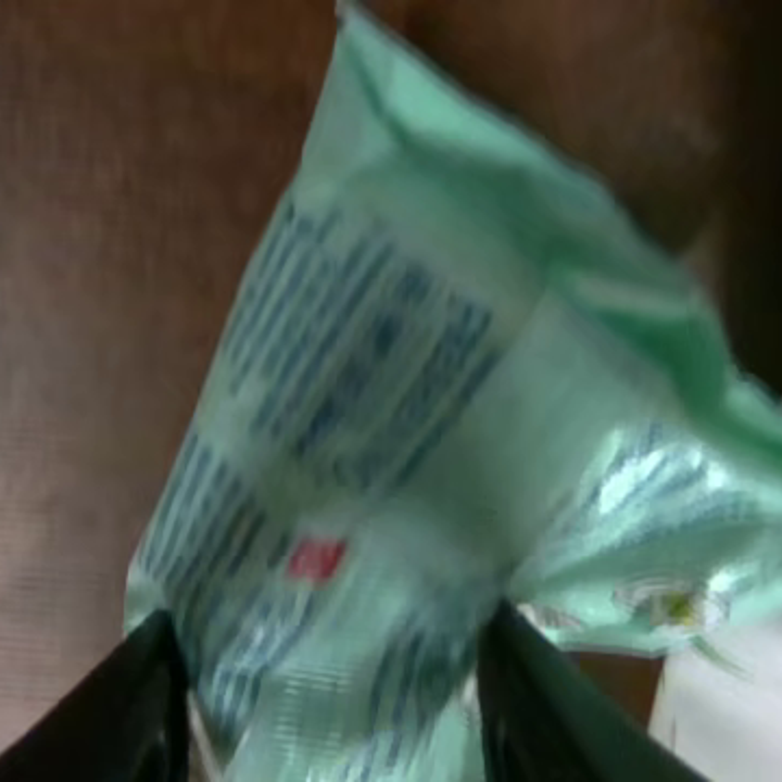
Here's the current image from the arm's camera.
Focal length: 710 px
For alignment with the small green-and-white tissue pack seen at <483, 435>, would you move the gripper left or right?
right

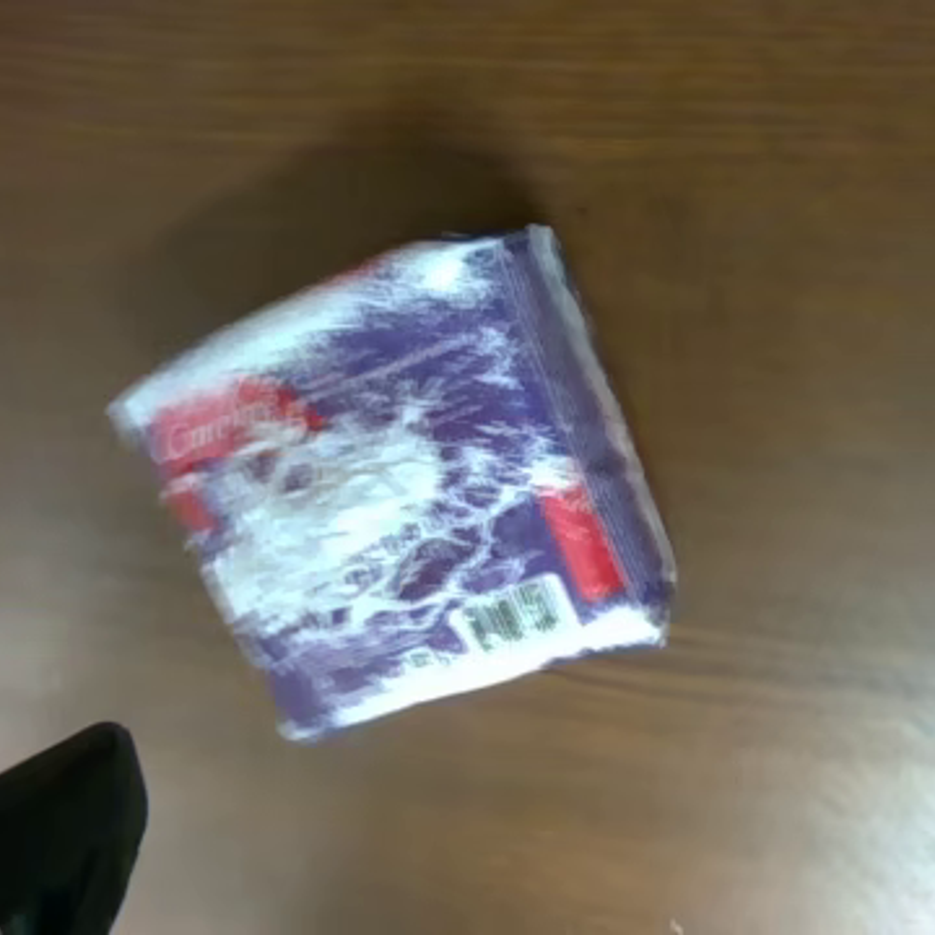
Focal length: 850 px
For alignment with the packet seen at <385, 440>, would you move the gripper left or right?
left

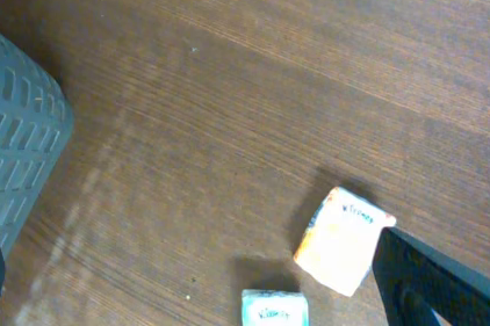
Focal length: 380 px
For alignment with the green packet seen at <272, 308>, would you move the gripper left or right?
right

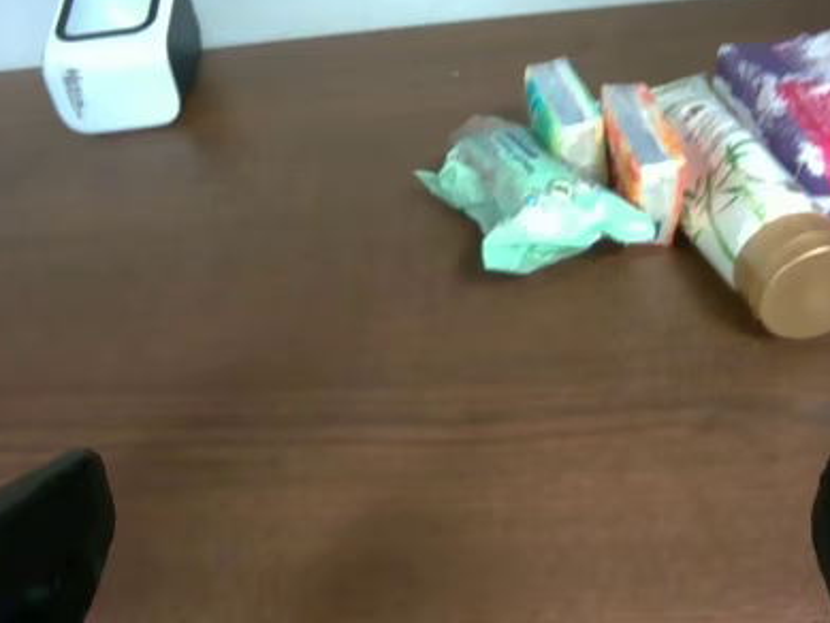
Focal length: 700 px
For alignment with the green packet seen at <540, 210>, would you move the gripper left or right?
right

